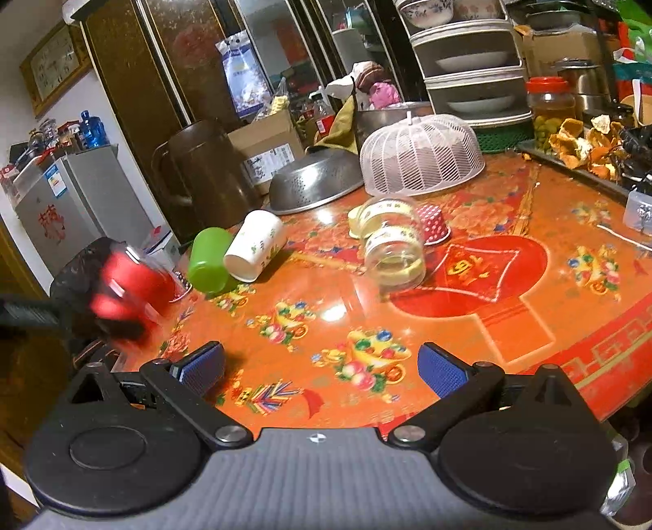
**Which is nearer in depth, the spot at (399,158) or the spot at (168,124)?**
spot at (399,158)

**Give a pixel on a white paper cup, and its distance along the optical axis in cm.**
(255,251), 37.4 centimetres

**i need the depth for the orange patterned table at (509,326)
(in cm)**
19.5

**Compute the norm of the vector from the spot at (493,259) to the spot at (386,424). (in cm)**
18.7

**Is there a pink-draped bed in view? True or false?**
False.

